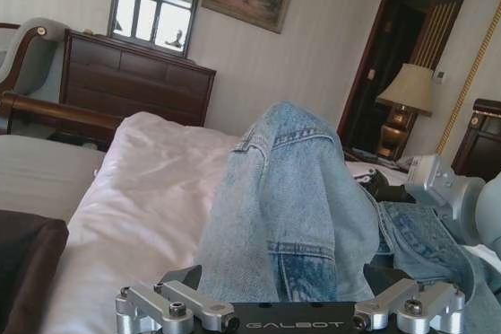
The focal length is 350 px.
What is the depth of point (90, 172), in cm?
125.4
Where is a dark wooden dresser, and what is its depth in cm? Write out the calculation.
Pixel: (113, 77)
Edge pixels: (63, 65), (208, 99)
Size in the image = √((208 - 63)² + (99 - 65)²) = 149 px
True size ≈ 114.5 cm
Distance from the camera = focal length × true size / size in the image = 350 × 114.5 / 149 = 269.0 cm
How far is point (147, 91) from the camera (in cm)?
293.4
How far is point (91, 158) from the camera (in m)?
1.39
